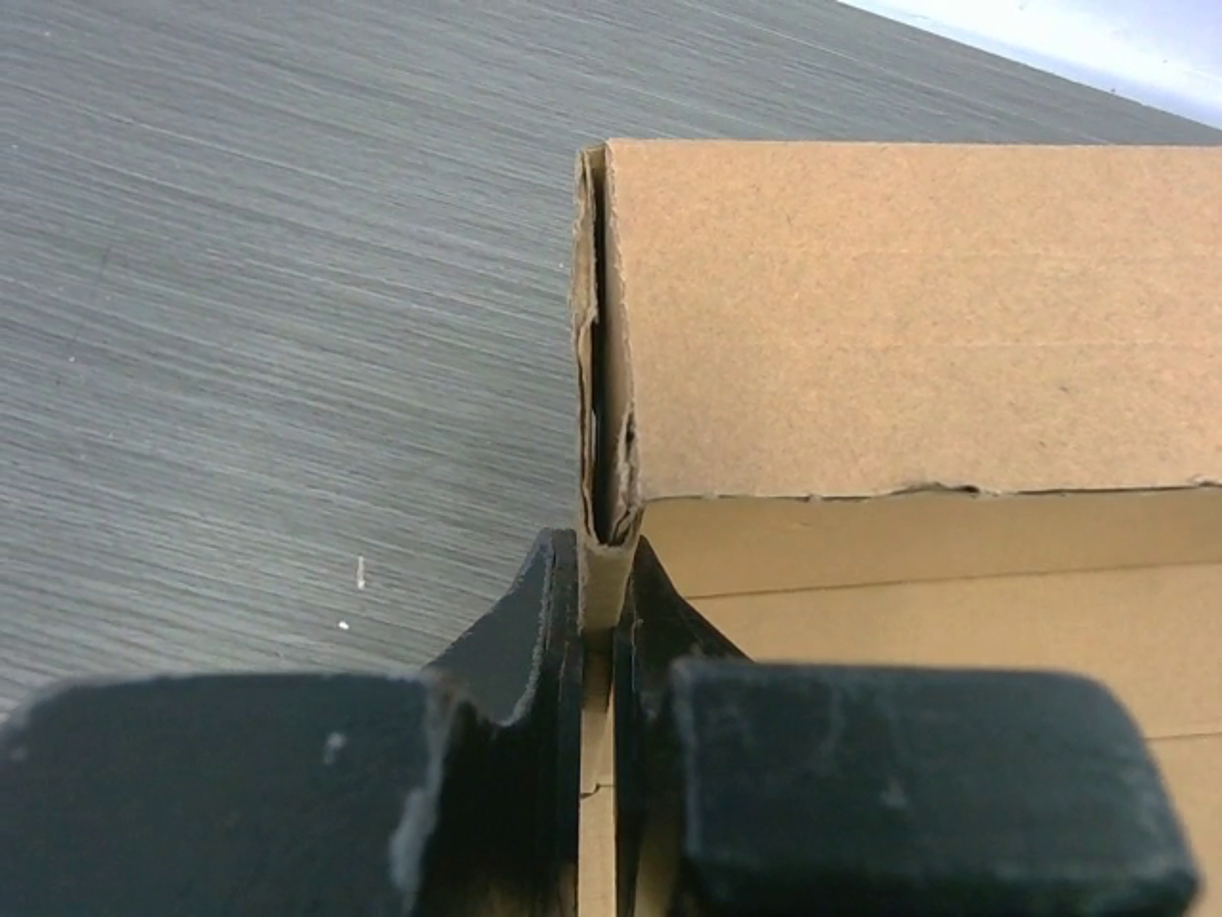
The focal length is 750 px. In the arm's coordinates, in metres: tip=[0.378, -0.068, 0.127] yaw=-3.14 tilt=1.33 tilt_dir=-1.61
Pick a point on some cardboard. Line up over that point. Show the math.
Cardboard: at (902, 383)
Spot straight below the gripper: (595, 554)
Offset right in the image ≈ 0.042 m
Offset up in the image ≈ 0.015 m
Image right, in the arm's axes = (cos(yaw), sin(yaw)) = (cos(-3.14), sin(-3.14)) = (-1.000, -0.002)
Image up, in the arm's axes = (-sin(yaw), cos(yaw)) = (0.002, -1.000)
Move = offset right × image right + offset up × image up = 0.042 × (-1.000, -0.002) + 0.015 × (0.002, -1.000) = (-0.042, -0.015) m
Target = tip + move = (0.378, -0.068) + (-0.042, -0.015) = (0.336, -0.083) m
Distance to move = √((-0.042)² + (-0.015)²) = 0.045 m
Lined up before moving (within 0.02 m)? 0.045 ≥ 0.02, so no
